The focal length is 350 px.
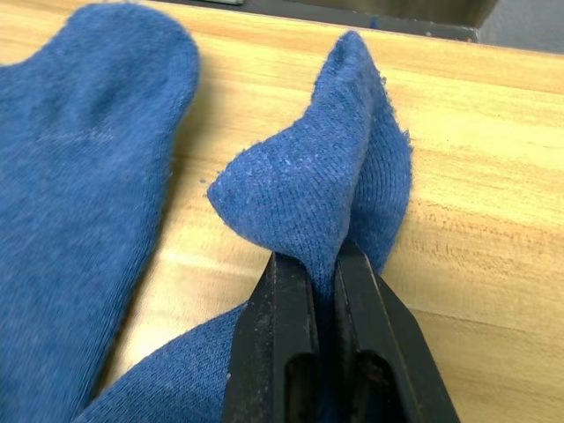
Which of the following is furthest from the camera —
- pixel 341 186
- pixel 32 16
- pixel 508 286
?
pixel 32 16

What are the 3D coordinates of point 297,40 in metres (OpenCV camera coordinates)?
(0.006, -0.075, 0.153)

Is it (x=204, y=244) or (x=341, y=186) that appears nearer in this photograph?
(x=341, y=186)

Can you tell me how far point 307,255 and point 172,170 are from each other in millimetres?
79

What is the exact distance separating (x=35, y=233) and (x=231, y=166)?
8.1 centimetres

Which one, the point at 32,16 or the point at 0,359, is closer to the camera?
the point at 0,359

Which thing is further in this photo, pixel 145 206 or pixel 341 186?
pixel 145 206

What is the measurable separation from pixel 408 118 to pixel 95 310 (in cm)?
13.0

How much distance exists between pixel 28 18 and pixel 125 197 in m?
0.115

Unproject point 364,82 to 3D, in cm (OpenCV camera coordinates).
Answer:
(2.4, -3.8, 10.3)

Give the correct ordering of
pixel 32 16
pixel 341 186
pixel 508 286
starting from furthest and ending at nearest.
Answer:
pixel 32 16 → pixel 508 286 → pixel 341 186

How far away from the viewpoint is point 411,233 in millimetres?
119

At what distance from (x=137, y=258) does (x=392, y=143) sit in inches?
3.62

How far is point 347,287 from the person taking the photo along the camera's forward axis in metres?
0.068

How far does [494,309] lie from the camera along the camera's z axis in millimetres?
109

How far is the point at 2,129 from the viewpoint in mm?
134

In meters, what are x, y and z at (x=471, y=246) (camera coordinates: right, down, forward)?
(0.064, 0.013, 0.117)

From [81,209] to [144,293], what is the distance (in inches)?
1.48

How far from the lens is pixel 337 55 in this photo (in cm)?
11.8

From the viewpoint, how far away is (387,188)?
10.5 cm

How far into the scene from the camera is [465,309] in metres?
0.111

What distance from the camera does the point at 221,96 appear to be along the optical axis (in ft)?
0.477

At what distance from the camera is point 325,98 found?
3.75 inches
